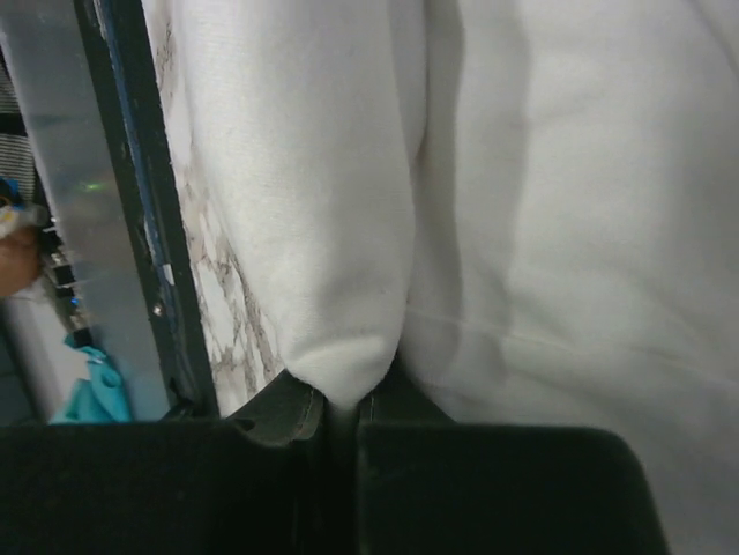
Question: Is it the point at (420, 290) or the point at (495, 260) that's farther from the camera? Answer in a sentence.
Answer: The farther one is the point at (420, 290).

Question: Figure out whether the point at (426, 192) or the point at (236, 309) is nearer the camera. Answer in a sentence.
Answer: The point at (426, 192) is nearer.

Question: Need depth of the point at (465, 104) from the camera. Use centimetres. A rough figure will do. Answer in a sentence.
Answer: That's 11 centimeters.

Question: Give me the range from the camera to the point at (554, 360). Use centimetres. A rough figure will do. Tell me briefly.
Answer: 11 centimeters, roughly.

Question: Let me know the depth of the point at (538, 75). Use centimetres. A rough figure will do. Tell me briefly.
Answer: Somewhere near 9 centimeters.

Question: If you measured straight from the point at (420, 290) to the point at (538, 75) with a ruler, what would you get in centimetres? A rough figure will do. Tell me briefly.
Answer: roughly 7 centimeters

